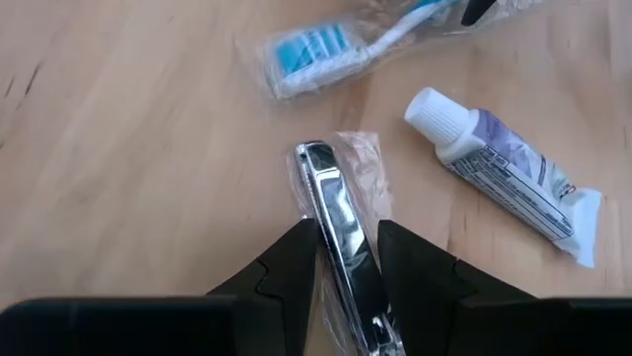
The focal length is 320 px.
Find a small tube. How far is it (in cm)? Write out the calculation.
Location: (484, 151)
Edge pixels: (492, 198), (530, 146)
Size in pixels = √((530 - 492)² + (198 - 146)²) = 64 px
True size ≈ 2.4 cm
Distance from the camera = focal length · true size / size in pixels = 320 · 2.4 / 64 = 12.0 cm
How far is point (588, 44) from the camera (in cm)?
17.9
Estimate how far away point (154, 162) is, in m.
0.101
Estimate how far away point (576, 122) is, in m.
0.161
